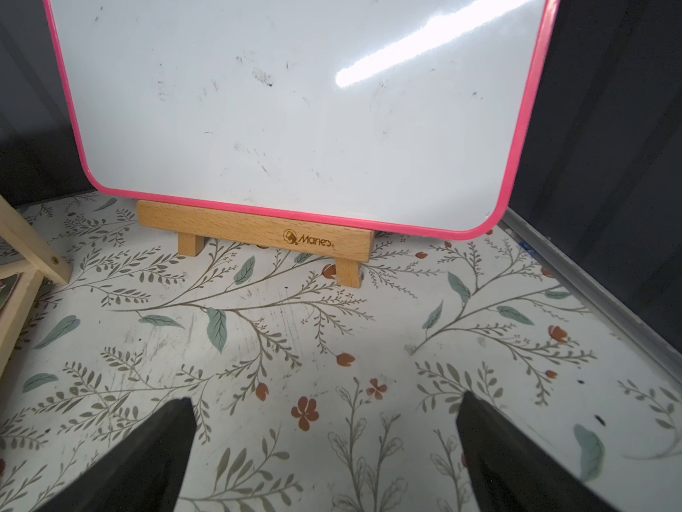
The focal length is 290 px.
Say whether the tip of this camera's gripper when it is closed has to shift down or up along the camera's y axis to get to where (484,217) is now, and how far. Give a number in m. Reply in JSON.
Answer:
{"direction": "up", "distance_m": 0.073}

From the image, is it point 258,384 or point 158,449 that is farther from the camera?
point 258,384

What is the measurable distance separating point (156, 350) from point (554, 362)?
0.282 m

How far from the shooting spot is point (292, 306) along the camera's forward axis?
23.5 cm

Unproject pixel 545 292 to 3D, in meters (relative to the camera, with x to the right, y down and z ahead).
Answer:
(0.166, 0.027, 0.241)

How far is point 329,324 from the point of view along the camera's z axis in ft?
0.737

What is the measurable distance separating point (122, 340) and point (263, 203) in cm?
14.8

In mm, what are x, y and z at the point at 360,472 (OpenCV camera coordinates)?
(11, 112, 162)

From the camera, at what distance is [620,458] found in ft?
0.542

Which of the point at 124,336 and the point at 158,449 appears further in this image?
the point at 124,336

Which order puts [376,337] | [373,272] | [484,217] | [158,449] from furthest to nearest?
[373,272] > [376,337] > [484,217] > [158,449]

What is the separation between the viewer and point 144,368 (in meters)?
0.202

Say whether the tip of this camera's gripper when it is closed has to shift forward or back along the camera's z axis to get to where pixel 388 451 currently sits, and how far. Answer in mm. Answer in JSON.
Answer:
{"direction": "forward", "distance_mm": 72}

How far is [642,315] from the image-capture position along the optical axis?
22.9 cm

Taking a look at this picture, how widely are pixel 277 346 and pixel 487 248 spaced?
0.206 m

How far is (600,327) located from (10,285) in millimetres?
466

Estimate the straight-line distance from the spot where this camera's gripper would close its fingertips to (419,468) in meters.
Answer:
0.101

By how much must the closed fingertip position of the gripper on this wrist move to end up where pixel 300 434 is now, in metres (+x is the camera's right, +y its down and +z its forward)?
(-0.021, 0.052, 0.078)

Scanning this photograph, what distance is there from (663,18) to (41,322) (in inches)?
19.23

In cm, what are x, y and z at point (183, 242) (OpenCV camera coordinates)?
(-15.0, -1.2, 26.6)

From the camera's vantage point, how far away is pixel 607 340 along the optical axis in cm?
21.3

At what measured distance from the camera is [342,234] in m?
0.203

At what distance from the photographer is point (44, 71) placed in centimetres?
31.2

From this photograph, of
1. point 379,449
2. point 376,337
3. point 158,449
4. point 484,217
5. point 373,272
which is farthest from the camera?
point 373,272

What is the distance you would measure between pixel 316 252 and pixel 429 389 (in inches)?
4.49

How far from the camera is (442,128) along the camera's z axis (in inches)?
7.18

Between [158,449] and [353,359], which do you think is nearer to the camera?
[158,449]
